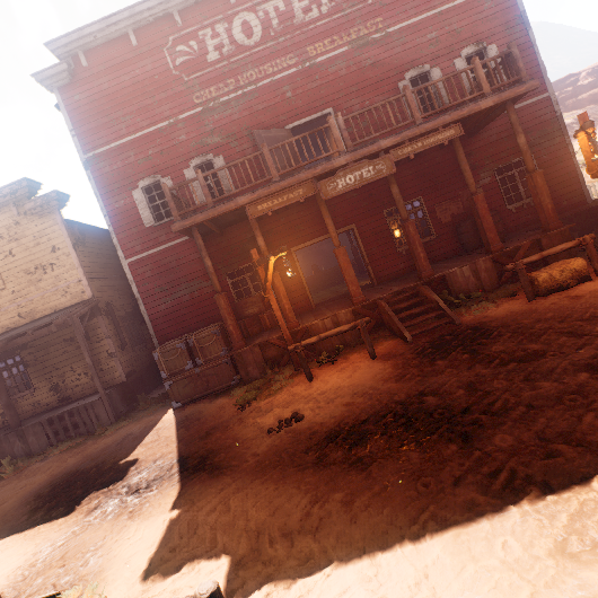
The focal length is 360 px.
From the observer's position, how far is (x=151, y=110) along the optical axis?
12380 millimetres

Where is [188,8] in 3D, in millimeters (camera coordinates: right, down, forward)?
(-3858, -10107, 12232)

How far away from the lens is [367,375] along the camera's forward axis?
7.36 meters

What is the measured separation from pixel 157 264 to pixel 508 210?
492 inches

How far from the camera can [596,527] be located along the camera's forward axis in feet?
8.82

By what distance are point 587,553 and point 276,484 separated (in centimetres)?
308

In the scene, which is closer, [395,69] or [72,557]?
[72,557]

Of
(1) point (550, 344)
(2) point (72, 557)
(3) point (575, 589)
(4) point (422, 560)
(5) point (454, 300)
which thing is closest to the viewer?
(3) point (575, 589)

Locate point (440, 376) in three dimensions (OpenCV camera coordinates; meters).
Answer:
(2.28, 1.26, 6.06)

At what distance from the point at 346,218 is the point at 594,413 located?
390 inches

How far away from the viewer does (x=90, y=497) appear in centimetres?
628

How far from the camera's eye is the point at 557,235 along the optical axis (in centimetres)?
1027

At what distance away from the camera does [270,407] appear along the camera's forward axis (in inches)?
296

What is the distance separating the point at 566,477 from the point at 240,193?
11.6 m

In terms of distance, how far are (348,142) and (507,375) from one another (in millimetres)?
6926

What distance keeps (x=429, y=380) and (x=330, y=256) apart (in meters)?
19.0

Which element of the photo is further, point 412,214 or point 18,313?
point 412,214

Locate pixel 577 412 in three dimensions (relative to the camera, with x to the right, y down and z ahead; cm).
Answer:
(289, 118, 399)

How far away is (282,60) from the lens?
1245 cm

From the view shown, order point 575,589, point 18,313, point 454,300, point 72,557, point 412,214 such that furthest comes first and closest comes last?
1. point 412,214
2. point 18,313
3. point 454,300
4. point 72,557
5. point 575,589

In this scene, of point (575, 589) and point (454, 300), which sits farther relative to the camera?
point (454, 300)

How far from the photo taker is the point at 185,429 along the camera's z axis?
814 centimetres

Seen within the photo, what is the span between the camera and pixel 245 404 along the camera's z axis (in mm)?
8230
